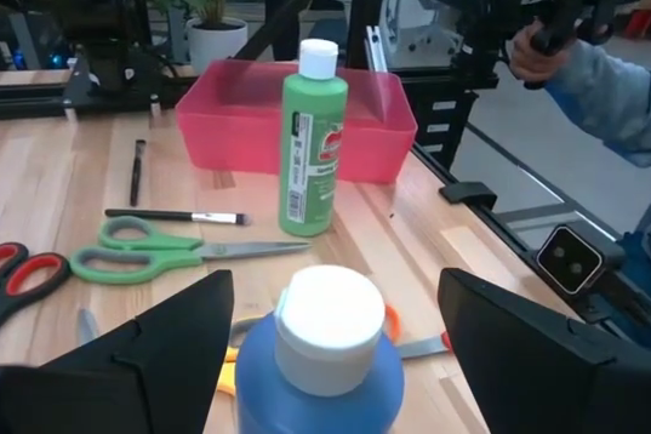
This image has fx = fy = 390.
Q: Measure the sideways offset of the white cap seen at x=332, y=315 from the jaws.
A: 0.004 m left
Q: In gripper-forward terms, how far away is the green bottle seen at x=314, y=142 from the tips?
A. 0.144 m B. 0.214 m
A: B
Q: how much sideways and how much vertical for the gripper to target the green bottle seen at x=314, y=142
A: 0.005 m left, 0.007 m up
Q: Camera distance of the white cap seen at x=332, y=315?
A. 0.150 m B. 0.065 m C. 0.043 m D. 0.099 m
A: D
